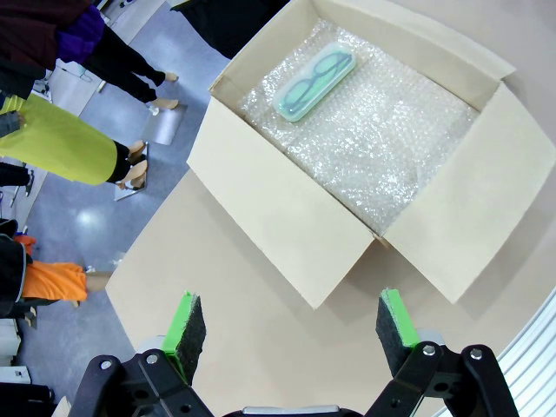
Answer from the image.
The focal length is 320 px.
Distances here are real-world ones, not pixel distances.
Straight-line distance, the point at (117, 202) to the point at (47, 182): 5.2 ft.
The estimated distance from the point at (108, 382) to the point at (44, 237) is 11.2 ft.
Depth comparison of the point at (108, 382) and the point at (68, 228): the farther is the point at (68, 228).
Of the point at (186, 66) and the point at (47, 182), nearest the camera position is the point at (186, 66).
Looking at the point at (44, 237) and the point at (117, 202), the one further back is the point at (44, 237).
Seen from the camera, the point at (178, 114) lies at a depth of 6.6 ft.
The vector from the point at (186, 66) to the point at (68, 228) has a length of 5.6 ft.
